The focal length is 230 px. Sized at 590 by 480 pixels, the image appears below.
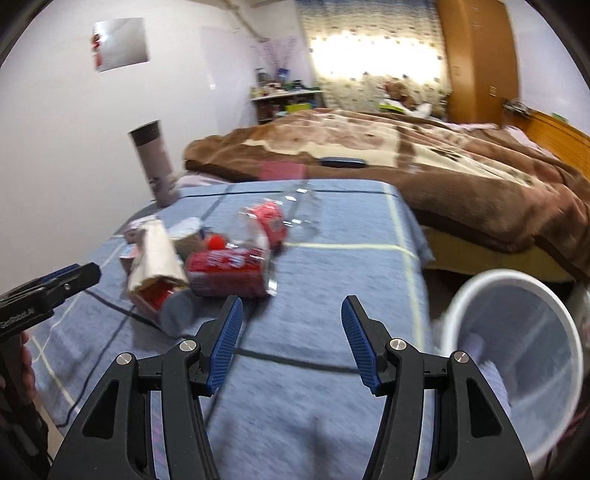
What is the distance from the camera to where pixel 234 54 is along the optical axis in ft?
5.268

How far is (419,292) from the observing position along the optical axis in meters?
0.205

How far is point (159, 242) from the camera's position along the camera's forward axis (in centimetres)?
20.3

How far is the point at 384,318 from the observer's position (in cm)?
18.9

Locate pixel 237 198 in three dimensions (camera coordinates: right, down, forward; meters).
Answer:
(-0.101, -0.093, 0.434)

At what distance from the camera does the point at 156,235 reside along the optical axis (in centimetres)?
20.7

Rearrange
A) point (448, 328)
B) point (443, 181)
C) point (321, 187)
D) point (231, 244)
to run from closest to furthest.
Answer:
point (448, 328), point (231, 244), point (321, 187), point (443, 181)

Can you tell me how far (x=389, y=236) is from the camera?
0.904 feet

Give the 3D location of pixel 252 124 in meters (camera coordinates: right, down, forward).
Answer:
(-0.388, -1.275, 2.156)

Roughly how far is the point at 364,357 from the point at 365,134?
98.4 cm

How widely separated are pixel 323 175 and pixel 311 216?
30.1 cm

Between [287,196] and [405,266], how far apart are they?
0.819 feet

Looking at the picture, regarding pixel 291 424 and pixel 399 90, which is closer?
pixel 291 424

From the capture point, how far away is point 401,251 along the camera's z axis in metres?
0.250

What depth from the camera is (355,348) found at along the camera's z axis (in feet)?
0.290

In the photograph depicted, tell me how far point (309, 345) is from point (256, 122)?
8.215 ft

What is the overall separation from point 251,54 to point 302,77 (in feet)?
2.132

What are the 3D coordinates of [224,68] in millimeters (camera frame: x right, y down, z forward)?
(-587, -1616, 1556)

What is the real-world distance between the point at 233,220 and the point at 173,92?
4.805 feet

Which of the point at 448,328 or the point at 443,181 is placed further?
the point at 443,181

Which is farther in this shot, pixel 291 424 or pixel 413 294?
pixel 413 294

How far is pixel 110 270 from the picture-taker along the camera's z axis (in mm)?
307

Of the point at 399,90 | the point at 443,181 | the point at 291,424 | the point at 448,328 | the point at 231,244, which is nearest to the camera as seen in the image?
the point at 291,424
